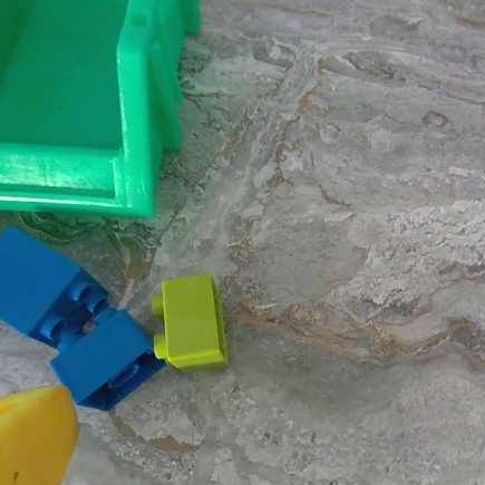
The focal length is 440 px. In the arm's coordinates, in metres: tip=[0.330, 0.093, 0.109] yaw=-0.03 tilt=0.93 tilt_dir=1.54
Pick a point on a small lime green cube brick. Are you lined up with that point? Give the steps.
Small lime green cube brick: at (192, 340)
Spot straight below the gripper: (291, 435)
Gap right in the picture ≈ -0.036 m
Gap up in the picture ≈ 0.031 m
Picture right, in the arm's axes = (cos(yaw), sin(yaw)) = (cos(-0.03), sin(-0.03)) = (1.000, -0.030)
Picture up, in the arm's axes = (-sin(yaw), cos(yaw)) = (0.030, 1.000)
Move = gap right × picture right + gap up × picture up = -0.036 × (1.000, -0.030) + 0.031 × (0.030, 1.000) = (-0.035, 0.032) m
New position = tip + move = (0.330, 0.093) + (-0.035, 0.032) = (0.295, 0.125) m
Distance to move = √((-0.035)² + 0.032²) = 0.047 m
Lined up (within 0.02 m)? 0.047 ≥ 0.02, so no
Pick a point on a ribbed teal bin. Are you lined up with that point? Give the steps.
Ribbed teal bin: at (56, 95)
Spot straight below the gripper: (291, 435)
Gap right in the picture ≈ -0.130 m
Gap up in the picture ≈ 0.177 m
Picture right, in the arm's axes = (cos(yaw), sin(yaw)) = (cos(-0.03), sin(-0.03)) = (1.000, -0.030)
Picture up, in the arm's axes = (-sin(yaw), cos(yaw)) = (0.030, 1.000)
Move = gap right × picture right + gap up × picture up = -0.130 × (1.000, -0.030) + 0.177 × (0.030, 1.000) = (-0.125, 0.181) m
New position = tip + move = (0.330, 0.093) + (-0.125, 0.181) = (0.205, 0.274) m
Distance to move = √((-0.125)² + 0.181²) = 0.220 m
Lined up (within 0.02 m)? 0.220 ≥ 0.02, so no
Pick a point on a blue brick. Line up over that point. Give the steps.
Blue brick: at (103, 365)
Spot straight below the gripper: (291, 435)
Gap right in the picture ≈ -0.068 m
Gap up in the picture ≈ 0.022 m
Picture right, in the arm's axes = (cos(yaw), sin(yaw)) = (cos(-0.03), sin(-0.03)) = (1.000, -0.030)
Picture up, in the arm's axes = (-sin(yaw), cos(yaw)) = (0.030, 1.000)
Move = gap right × picture right + gap up × picture up = -0.068 × (1.000, -0.030) + 0.022 × (0.030, 1.000) = (-0.067, 0.024) m
New position = tip + move = (0.330, 0.093) + (-0.067, 0.024) = (0.263, 0.117) m
Distance to move = √((-0.067)² + 0.024²) = 0.071 m
Lined up already (within 0.02 m)? 0.071 ≥ 0.02, so no
